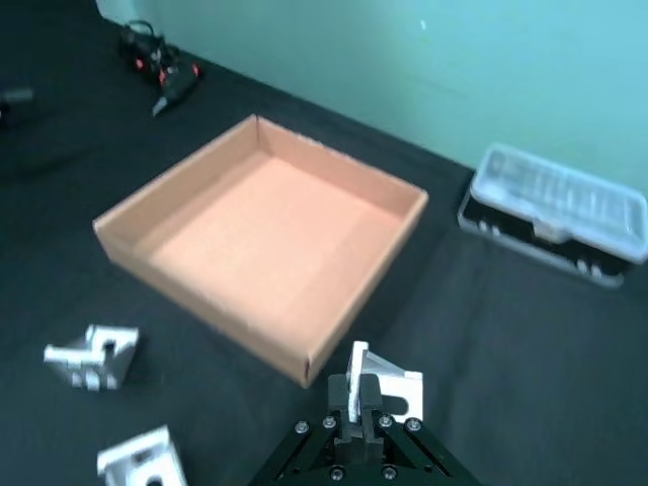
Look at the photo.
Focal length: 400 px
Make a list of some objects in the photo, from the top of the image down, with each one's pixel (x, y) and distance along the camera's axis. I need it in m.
black red tool: [144, 52], 0.506 m
clear plastic case: [562, 204], 0.366 m
brown cardboard box: [270, 235], 0.365 m

